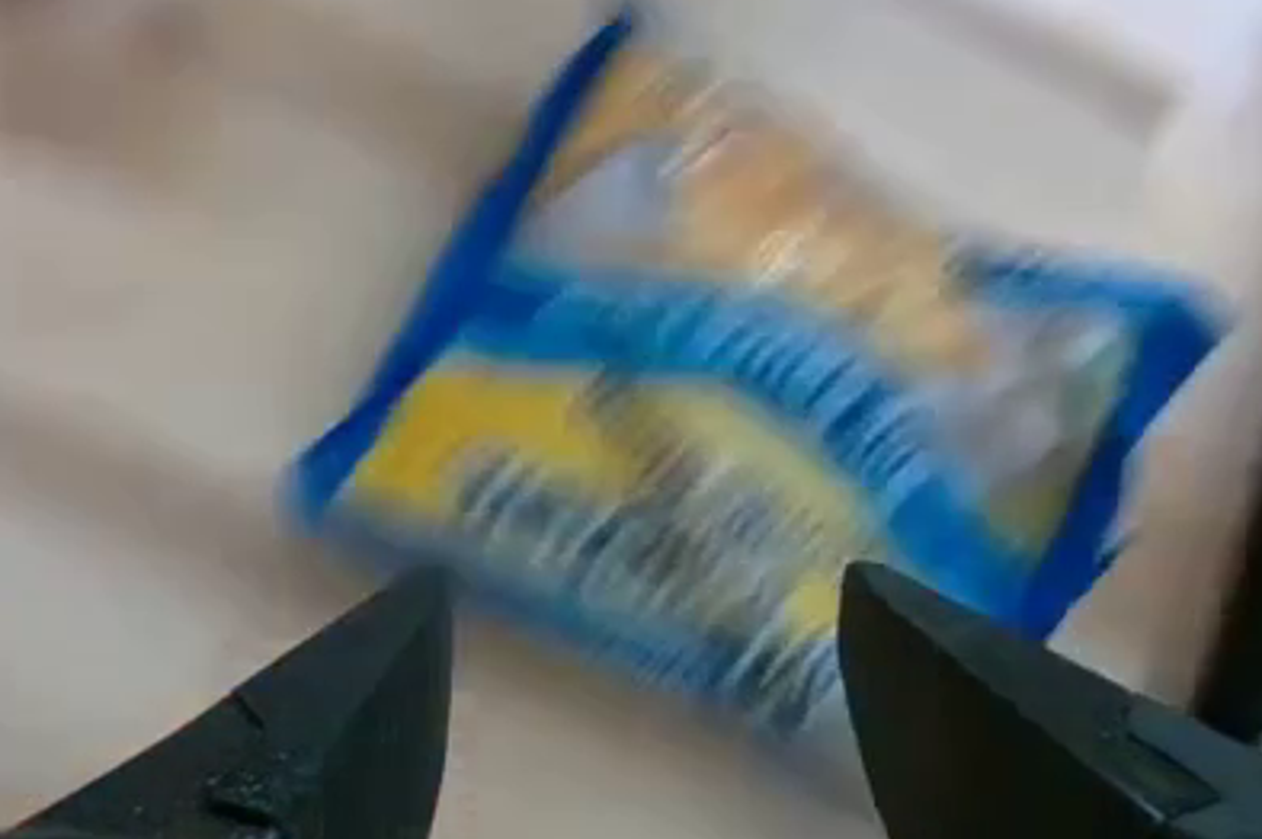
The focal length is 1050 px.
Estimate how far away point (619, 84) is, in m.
0.196
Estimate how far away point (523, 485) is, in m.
0.195
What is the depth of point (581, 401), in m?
0.192
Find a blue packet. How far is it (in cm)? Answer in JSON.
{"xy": [760, 481], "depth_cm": 19.1}
